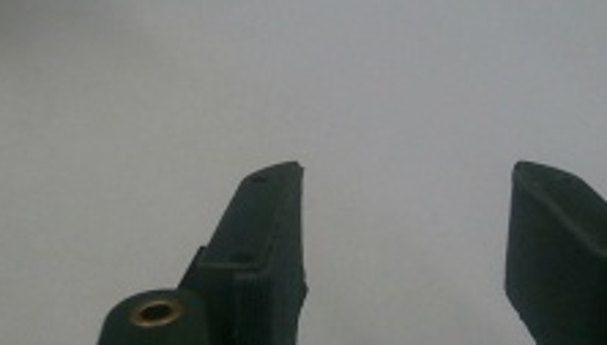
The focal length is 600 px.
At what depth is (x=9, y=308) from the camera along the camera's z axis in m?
0.20

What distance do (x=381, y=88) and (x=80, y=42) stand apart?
156 mm

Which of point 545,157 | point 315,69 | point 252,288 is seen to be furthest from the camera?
point 315,69

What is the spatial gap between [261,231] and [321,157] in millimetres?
175

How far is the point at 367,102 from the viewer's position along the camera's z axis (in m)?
0.28

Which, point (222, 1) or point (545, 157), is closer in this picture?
point (545, 157)

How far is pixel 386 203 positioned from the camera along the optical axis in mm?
238

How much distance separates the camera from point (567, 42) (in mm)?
323

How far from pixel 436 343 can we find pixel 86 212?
0.14m

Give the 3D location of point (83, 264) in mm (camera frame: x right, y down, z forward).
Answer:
(-78, 33, 217)

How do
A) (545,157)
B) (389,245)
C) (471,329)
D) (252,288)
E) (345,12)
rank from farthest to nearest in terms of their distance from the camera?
(345,12)
(545,157)
(389,245)
(471,329)
(252,288)

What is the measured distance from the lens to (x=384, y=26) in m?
0.33

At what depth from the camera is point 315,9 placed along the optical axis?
338 mm

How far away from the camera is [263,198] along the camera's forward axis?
93 mm

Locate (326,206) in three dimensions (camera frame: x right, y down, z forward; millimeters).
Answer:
(10, 14, 237)

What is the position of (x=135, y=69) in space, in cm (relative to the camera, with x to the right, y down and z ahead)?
(-8.1, -5.0, 29.7)

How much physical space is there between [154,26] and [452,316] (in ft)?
0.72

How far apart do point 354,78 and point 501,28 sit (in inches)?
3.93

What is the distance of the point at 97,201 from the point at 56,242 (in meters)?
0.02

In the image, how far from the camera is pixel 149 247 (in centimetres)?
22.3

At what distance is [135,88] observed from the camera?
0.29 m

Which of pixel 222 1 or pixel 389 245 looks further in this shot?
pixel 222 1

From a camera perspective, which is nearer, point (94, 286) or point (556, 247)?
point (556, 247)
